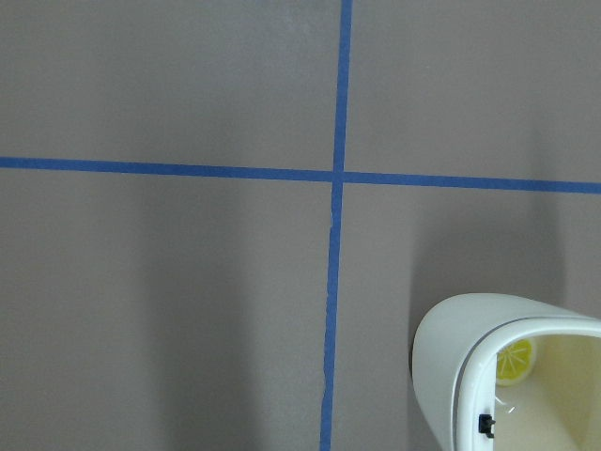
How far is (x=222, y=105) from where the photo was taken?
0.393 metres

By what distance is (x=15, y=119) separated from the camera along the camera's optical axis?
39.1 centimetres

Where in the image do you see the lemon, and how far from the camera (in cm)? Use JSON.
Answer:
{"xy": [513, 362], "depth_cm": 38.9}

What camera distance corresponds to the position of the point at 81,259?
1.292ft

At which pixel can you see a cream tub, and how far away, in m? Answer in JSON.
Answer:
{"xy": [450, 349], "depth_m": 0.301}

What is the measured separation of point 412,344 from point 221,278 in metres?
0.186

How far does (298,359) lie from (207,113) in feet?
0.785

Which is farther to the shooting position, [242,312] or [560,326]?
[242,312]

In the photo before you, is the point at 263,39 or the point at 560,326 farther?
the point at 263,39

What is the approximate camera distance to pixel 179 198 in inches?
15.52

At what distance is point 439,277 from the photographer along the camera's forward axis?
39.9 centimetres

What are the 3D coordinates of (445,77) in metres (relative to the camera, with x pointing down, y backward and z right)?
(-0.134, -0.396, 0.131)

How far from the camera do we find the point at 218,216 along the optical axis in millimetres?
395

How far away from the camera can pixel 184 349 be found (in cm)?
39.6

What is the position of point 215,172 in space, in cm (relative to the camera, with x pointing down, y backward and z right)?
(-4.7, -39.4, -7.8)

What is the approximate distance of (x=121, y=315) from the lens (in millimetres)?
395

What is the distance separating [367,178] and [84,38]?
0.938 feet

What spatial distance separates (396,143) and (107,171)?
0.264 meters

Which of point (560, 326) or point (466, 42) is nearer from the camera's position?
point (560, 326)
